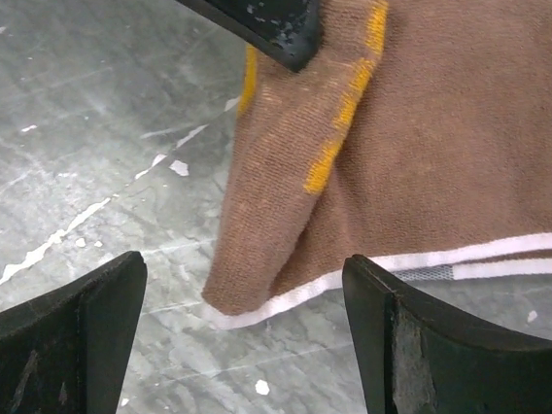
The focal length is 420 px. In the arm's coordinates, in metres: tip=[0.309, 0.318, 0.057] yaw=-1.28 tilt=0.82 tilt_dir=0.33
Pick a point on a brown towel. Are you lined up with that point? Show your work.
Brown towel: pixel (453, 156)
Going straight down, the gripper lands at: (243, 263)
Offset right in the picture ≈ 0.085 m
Offset up in the picture ≈ 0.039 m
Picture right, in the arm's axes = (cos(yaw), sin(yaw)) = (cos(-1.28), sin(-1.28)) = (0.287, -0.958)
Picture up, in the arm's axes = (-sin(yaw), cos(yaw)) = (0.958, 0.287)
Move = offset right × picture right + offset up × picture up = 0.085 × (0.287, -0.958) + 0.039 × (0.958, 0.287) = (0.062, -0.070) m
New position = tip + move = (0.309, 0.318) + (0.062, -0.070) = (0.371, 0.248) m
Length of the move = √(0.062² + (-0.070)²) = 0.094 m
Lined up (within 0.02 m)? 0.094 ≥ 0.02, so no
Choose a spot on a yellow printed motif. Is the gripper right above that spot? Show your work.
Yellow printed motif: pixel (376, 25)
Going straight down, the gripper lands at: (243, 263)
Offset right in the picture ≈ 0.045 m
Offset up in the picture ≈ 0.080 m
Picture right, in the arm's axes = (cos(yaw), sin(yaw)) = (cos(-1.28), sin(-1.28)) = (0.287, -0.958)
Picture up, in the arm's axes = (-sin(yaw), cos(yaw)) = (0.958, 0.287)
Move = offset right × picture right + offset up × picture up = 0.045 × (0.287, -0.958) + 0.080 × (0.958, 0.287) = (0.090, -0.020) m
New position = tip + move = (0.309, 0.318) + (0.090, -0.020) = (0.399, 0.298) m
Length of the move = √(0.090² + (-0.020)²) = 0.092 m
Lined up (within 0.02 m)? 0.092 ≥ 0.02, so no
